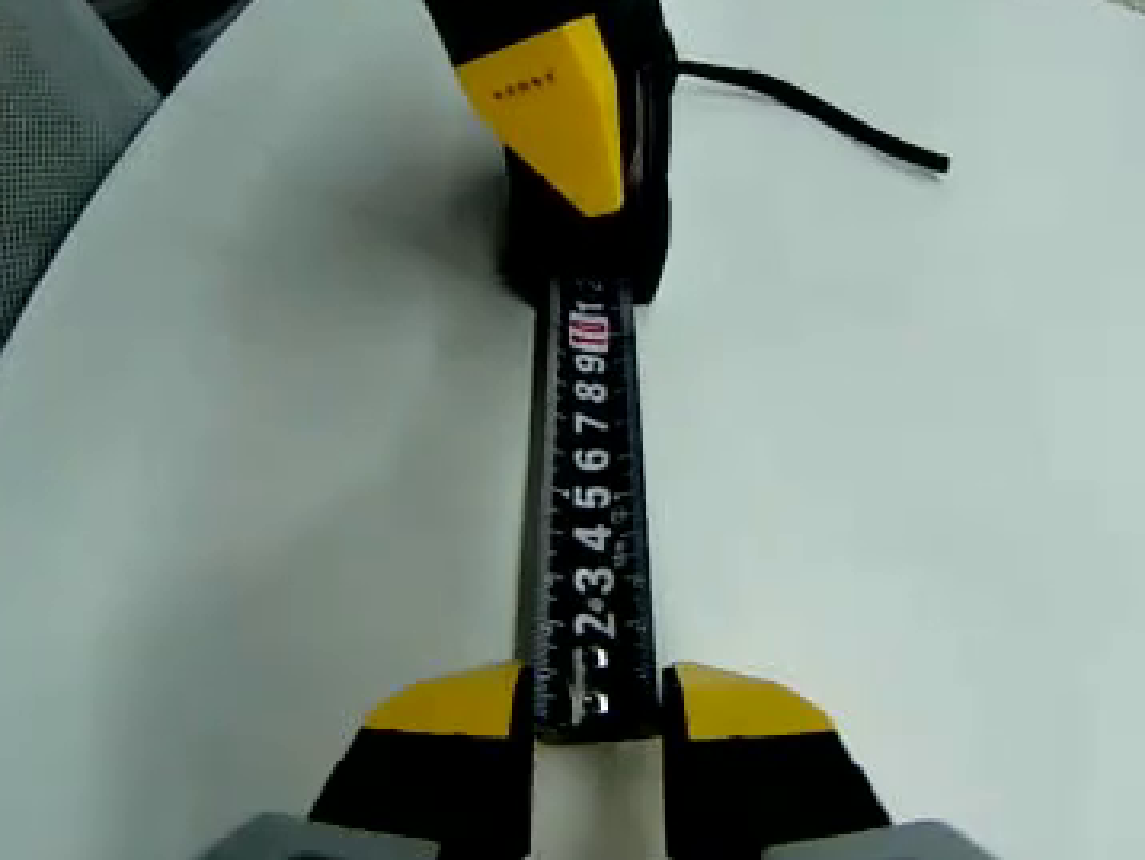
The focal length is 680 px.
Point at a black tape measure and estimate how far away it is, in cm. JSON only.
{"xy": [590, 653], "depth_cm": 11.7}
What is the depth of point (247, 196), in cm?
23.4
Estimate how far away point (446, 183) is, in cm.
23.7
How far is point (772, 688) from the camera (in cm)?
9.1
